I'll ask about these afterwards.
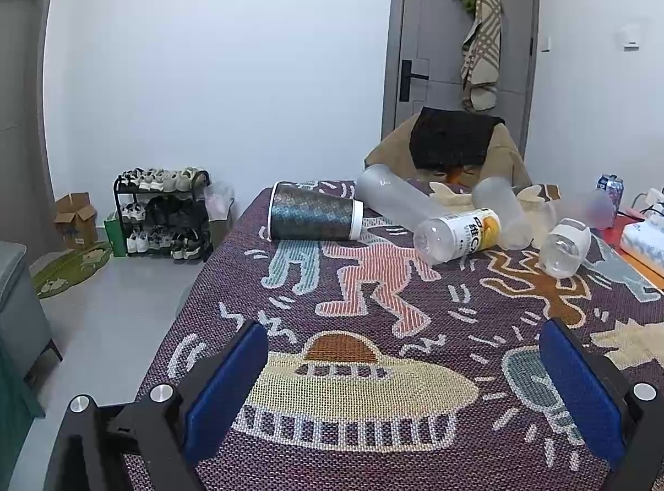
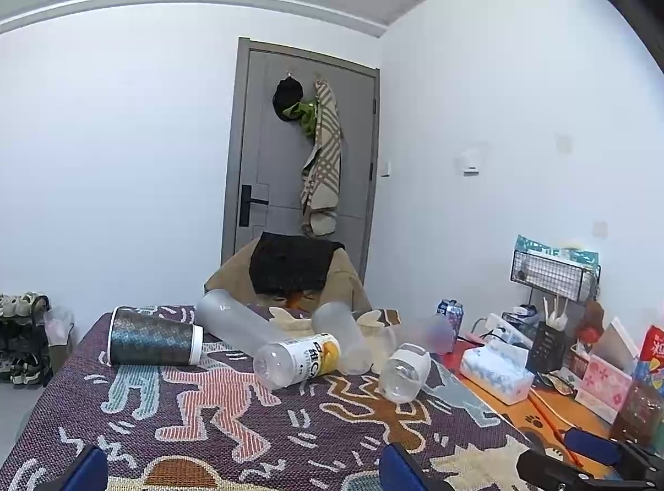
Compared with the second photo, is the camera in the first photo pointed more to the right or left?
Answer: Left
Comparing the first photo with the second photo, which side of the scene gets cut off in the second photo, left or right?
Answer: Left
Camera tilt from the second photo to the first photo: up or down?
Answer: Down
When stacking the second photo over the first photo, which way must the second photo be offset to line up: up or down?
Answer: Up
